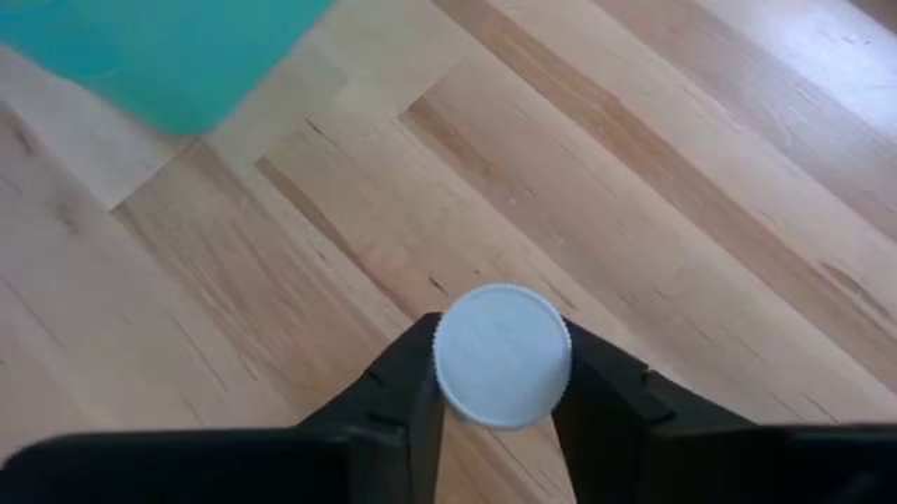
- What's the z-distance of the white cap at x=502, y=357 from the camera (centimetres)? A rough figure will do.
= 8
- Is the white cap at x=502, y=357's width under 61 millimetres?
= yes
